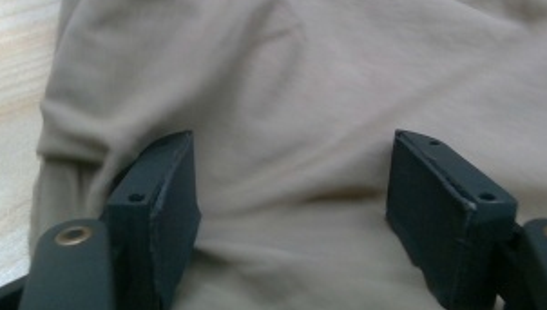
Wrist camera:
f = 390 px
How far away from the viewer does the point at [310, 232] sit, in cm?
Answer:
Roughly 10.2 cm.
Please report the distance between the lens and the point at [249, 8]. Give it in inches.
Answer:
The camera is 5.3 in from the point at [249, 8].
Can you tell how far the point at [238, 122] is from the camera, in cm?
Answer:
About 11.4 cm from the camera.
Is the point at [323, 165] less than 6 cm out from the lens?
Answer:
No.
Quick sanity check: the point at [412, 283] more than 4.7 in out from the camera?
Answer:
No.
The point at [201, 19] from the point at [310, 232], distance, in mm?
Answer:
Around 77 mm.
